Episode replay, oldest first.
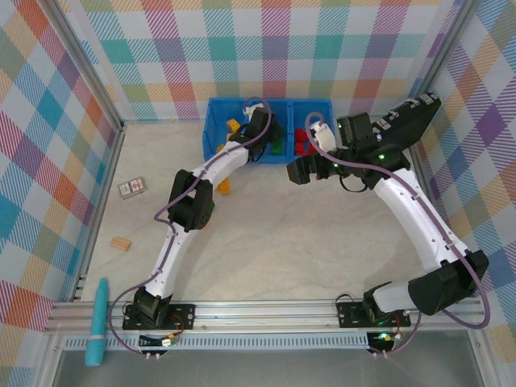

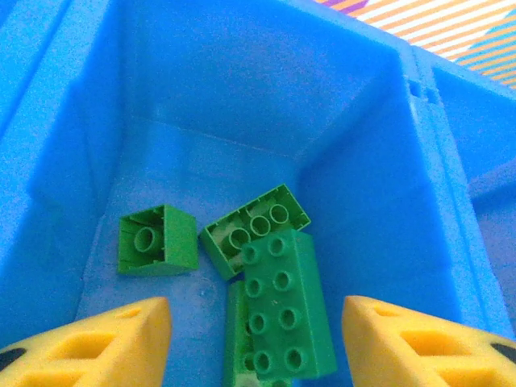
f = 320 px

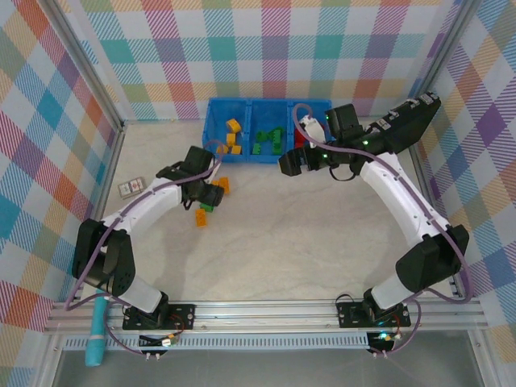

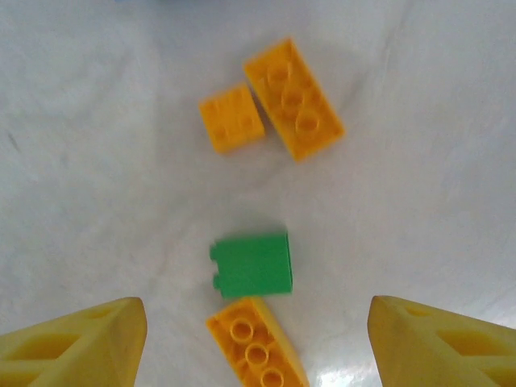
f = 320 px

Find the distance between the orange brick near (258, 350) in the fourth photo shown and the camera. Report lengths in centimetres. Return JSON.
{"answer_cm": 17.8}
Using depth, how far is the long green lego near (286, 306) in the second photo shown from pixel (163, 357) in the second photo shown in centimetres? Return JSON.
{"answer_cm": 6.9}
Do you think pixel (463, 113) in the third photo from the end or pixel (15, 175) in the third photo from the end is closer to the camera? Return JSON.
{"answer": "pixel (15, 175) in the third photo from the end"}
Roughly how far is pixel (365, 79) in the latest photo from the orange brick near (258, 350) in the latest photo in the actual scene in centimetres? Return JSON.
{"answer_cm": 17.2}
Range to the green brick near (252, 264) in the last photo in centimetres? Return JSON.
{"answer_cm": 16.8}
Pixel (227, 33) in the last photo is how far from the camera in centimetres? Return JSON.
{"answer_cm": 20.3}
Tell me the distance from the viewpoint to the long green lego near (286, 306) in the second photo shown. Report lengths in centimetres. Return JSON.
{"answer_cm": 14.3}
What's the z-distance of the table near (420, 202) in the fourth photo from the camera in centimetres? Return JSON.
{"answer_cm": 18.7}
